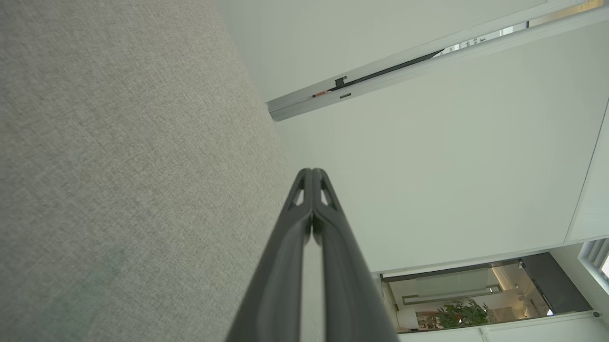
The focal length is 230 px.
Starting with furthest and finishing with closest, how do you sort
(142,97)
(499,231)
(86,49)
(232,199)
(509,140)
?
(499,231) → (509,140) → (232,199) → (142,97) → (86,49)

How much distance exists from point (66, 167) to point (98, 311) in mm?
83

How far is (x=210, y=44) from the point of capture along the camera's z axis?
0.29 m

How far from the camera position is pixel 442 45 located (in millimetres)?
608

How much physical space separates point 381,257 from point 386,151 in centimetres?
61.2

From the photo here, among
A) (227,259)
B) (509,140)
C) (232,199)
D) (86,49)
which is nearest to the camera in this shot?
(86,49)

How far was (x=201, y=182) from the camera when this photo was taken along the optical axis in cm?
21.3

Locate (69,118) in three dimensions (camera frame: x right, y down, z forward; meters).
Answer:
(-0.139, -0.026, 0.130)

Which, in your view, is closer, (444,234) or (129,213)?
(129,213)

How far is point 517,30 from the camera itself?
1.833 feet

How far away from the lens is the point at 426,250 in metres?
1.07

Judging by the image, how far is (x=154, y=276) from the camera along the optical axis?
6.08 inches

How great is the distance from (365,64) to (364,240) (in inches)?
30.39

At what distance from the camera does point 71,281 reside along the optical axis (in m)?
0.12

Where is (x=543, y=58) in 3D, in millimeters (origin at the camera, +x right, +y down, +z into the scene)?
(629, -273, 583)

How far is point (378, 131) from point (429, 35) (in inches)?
11.70

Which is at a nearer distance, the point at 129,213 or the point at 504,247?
the point at 129,213

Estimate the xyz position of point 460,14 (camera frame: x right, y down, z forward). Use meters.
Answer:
(0.385, -0.367, 0.563)

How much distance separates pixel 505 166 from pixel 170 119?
99.3 centimetres

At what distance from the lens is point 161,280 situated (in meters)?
0.16

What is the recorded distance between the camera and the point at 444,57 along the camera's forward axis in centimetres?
62.2

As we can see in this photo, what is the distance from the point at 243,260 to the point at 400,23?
0.66 metres
